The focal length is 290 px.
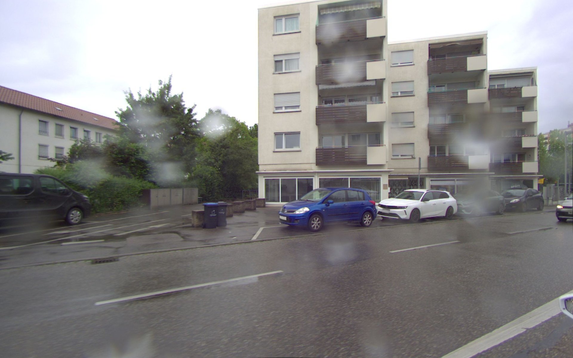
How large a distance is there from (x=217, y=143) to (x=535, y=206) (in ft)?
91.2

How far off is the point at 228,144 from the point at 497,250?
2827 centimetres

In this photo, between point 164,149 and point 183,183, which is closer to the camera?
point 164,149

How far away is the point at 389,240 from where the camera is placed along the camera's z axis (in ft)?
43.2

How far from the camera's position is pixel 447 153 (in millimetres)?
26766

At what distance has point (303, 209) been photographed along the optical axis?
10.3 meters

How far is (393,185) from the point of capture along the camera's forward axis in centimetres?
2817

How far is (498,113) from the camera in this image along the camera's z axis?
117 ft

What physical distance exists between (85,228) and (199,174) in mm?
16134

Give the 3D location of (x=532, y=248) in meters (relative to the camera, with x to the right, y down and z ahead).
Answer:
(5.82, 1.55, 7.03)

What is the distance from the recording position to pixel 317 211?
35.3 ft

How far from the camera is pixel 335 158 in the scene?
66.4 ft

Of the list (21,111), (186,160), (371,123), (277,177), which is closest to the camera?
(371,123)

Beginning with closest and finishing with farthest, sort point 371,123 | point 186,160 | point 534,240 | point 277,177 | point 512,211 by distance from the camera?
point 534,240
point 512,211
point 371,123
point 186,160
point 277,177

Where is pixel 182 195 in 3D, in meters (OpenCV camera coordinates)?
(-7.88, 1.01, 21.77)

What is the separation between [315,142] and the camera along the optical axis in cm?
2081

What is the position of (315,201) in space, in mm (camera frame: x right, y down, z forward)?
(962, 710, 10661)

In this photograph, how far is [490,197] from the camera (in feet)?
54.8

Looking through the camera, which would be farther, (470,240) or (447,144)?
(447,144)

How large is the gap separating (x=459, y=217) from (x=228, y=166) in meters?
23.5

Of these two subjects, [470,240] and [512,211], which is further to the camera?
[512,211]

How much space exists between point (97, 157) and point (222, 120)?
23.9 metres

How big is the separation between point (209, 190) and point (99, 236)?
1249 cm
